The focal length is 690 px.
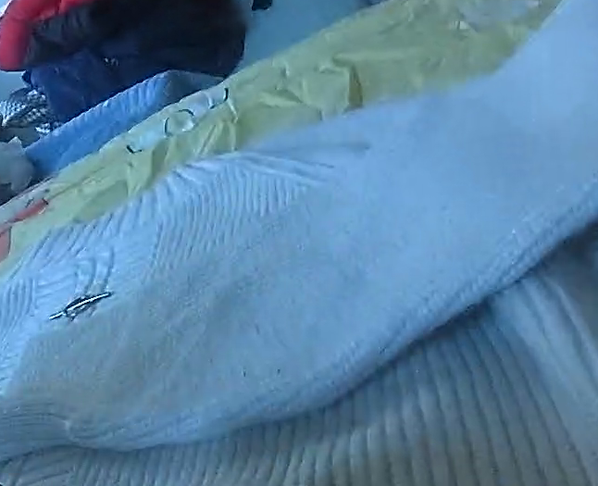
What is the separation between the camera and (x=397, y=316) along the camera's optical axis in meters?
0.181

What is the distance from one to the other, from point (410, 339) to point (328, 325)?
1.11 inches

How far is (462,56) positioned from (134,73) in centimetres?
126.6

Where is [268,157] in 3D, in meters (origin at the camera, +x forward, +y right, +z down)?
(0.353, -0.015, -0.044)

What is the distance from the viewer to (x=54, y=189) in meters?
0.629

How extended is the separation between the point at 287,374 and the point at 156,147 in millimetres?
331

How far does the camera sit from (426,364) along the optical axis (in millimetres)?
176

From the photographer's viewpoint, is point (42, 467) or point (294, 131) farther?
point (294, 131)

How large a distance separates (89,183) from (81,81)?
3.591 ft

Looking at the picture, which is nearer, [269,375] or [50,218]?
[269,375]

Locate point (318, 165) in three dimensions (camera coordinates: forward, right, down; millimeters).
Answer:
(318, 10, -36)

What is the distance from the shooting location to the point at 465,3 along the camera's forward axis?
479 millimetres

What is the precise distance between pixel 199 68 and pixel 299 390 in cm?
149.6

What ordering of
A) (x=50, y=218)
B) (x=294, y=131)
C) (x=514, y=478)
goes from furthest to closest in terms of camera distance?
(x=50, y=218) → (x=294, y=131) → (x=514, y=478)

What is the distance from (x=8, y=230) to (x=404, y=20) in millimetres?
353

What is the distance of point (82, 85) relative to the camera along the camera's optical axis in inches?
60.01

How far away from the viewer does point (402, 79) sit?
15.37 inches

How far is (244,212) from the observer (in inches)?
12.89

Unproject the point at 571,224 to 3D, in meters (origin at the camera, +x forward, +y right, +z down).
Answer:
(0.163, 0.069, -0.006)

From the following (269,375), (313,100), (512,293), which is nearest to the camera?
(512,293)

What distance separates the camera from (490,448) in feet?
0.472

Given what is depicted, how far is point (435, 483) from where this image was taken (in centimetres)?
14.2

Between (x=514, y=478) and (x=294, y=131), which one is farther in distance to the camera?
(x=294, y=131)
